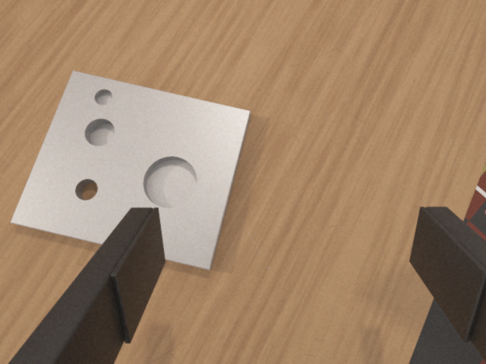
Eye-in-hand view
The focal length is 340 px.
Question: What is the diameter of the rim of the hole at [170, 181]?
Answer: 3.1 cm

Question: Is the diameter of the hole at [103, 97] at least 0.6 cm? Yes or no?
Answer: Yes

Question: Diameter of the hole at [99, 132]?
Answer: 1.7 cm

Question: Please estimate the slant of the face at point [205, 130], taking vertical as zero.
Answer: 90°

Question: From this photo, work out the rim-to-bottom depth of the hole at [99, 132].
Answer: 0.7 cm

